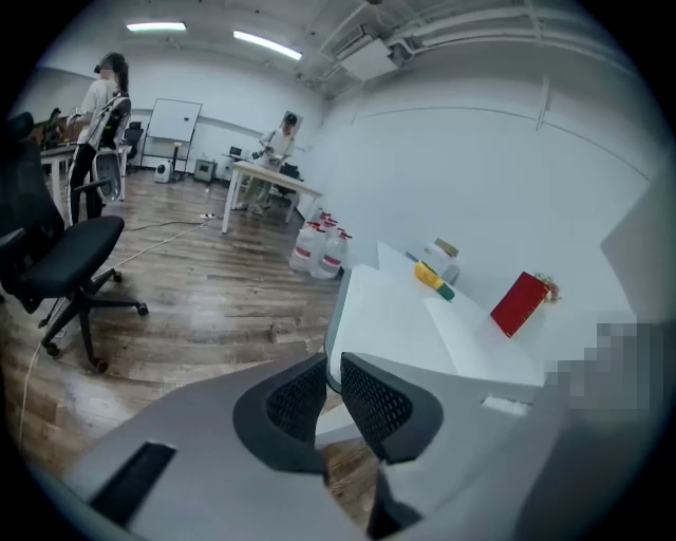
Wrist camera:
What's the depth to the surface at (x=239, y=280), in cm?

116.9

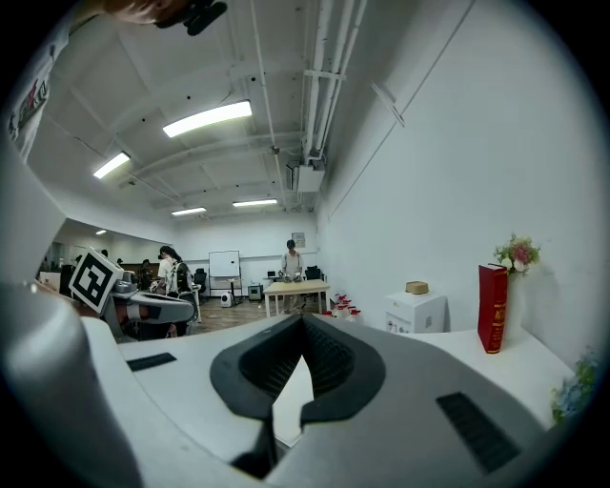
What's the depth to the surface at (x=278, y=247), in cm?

502.8

